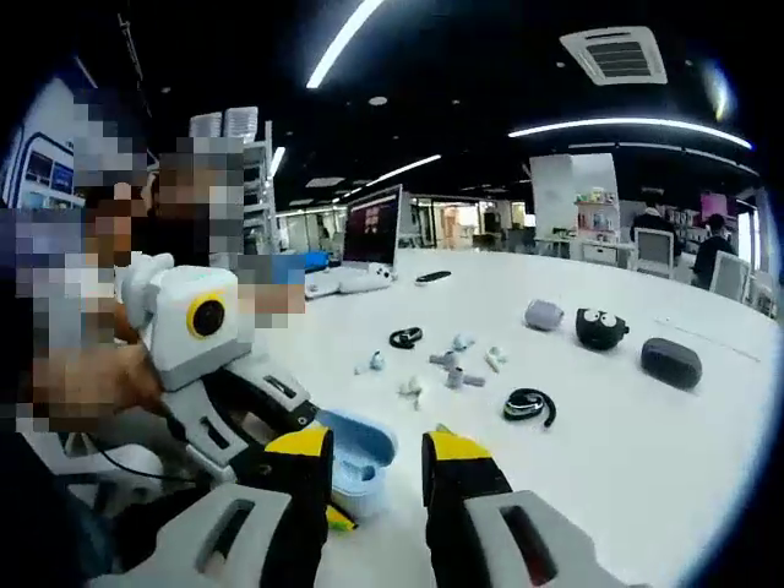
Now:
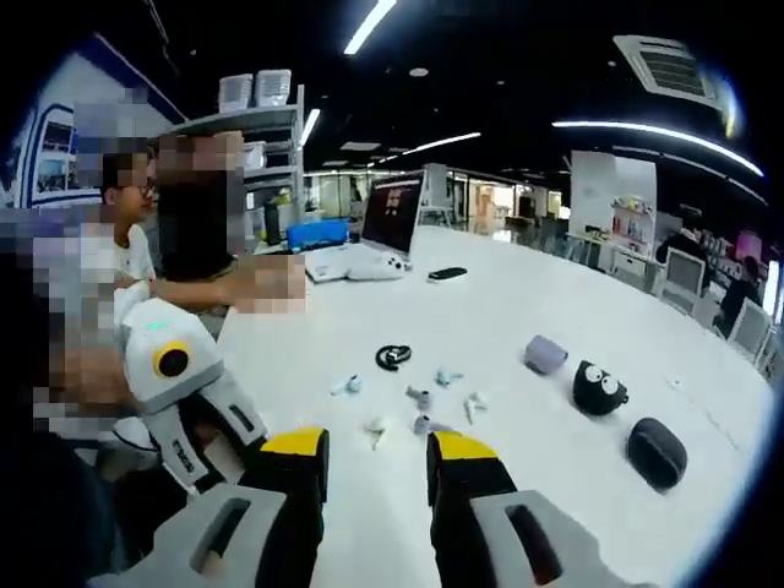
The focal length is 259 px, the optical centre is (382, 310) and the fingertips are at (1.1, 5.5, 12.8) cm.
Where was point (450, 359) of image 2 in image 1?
[461, 330]
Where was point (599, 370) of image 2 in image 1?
[596, 311]
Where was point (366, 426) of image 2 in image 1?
[403, 389]
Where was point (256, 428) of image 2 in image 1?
[299, 394]
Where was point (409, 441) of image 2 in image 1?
[447, 396]
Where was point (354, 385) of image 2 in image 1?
[377, 362]
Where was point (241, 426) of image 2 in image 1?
[281, 394]
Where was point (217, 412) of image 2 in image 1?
[250, 384]
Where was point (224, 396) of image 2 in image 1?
[257, 368]
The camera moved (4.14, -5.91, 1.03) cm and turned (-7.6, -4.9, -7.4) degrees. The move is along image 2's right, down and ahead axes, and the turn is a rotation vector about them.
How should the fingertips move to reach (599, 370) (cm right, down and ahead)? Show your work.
Same point in image 1: (596, 311)
Lens distortion: too large to triangulate
Depth by eye ≈ 20.2 cm
Right of the camera ≈ 23.6 cm
Down from the camera ≈ 6.6 cm
Offset = (right, down, depth) - fingertips = (23.6, 6.6, 20.2) - (1.1, 5.5, 12.8) = (22.5, 1.1, 7.4) cm
Between the fingers? no
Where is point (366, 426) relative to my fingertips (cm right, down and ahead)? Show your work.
Same point in image 1: (403, 389)
Lens distortion: too large to triangulate
Depth by eye ≈ 21.4 cm
Right of the camera ≈ -1.4 cm
Down from the camera ≈ 10.4 cm
Offset = (right, down, depth) - fingertips = (-1.4, 10.4, 21.4) - (1.1, 5.5, 12.8) = (-2.5, 4.9, 8.6) cm
Between the fingers? no
